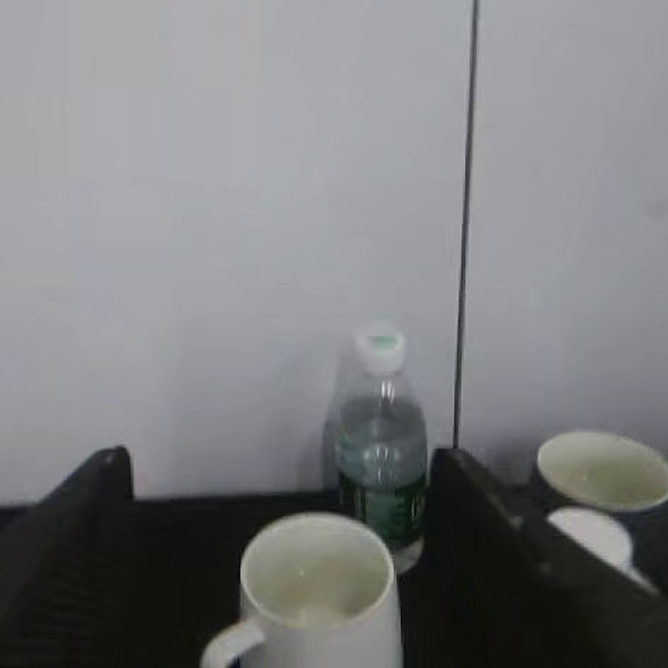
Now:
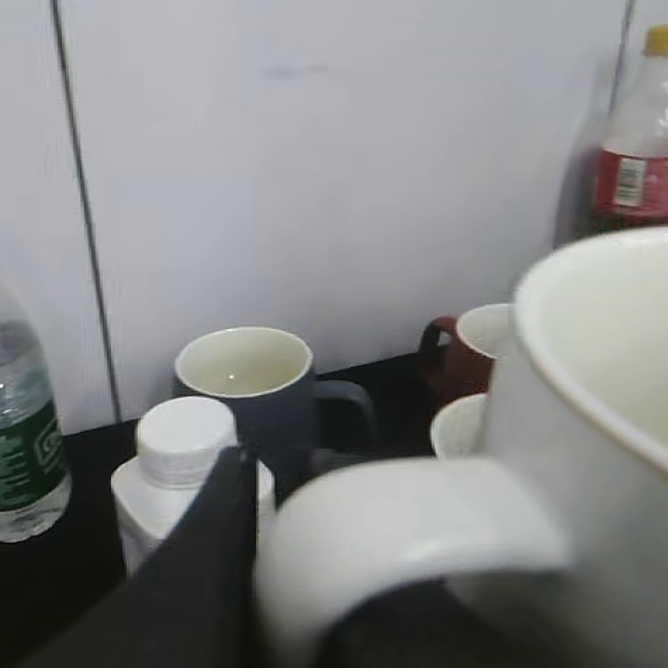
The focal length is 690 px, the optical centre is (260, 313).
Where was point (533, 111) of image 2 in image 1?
out of view
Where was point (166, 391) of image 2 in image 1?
[502, 468]
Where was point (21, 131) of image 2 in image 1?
[428, 241]
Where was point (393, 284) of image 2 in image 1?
out of view
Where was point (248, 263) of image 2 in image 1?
[603, 367]
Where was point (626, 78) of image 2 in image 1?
out of view
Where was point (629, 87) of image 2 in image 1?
out of view
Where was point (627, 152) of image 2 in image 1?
out of view
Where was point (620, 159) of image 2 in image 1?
out of view
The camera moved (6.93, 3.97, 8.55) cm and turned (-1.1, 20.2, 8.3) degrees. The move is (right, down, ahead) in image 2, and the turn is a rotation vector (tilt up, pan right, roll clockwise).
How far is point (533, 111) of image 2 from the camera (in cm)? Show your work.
In image 1: out of view, so can't triangulate
Depth by eye ≈ 50.6 cm
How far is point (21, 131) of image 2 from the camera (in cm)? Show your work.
In image 1: (428, 241)
Lens distortion: small
With the camera's turn undone = (428, 241) rotated by (1.1, -20.2, -8.3) degrees = (169, 223)
Parallax in x = 169 - 21 = 148 px
Pixels from centre = 169 - 260 = -91 px
Depth = (focal length × move right - pixels from centre × move ahead) / parallax = (690 × 6.93 - (-91) × 8.55) / 148 = (4781.7 - (-778.05)) / 148 = 5559.75 / 148 = 37.6 cm
